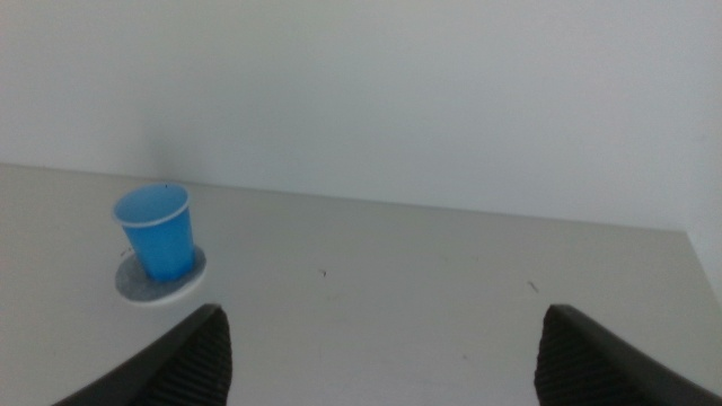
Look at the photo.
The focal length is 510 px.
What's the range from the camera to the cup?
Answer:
roughly 48.3 cm
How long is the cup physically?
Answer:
roughly 9.4 cm
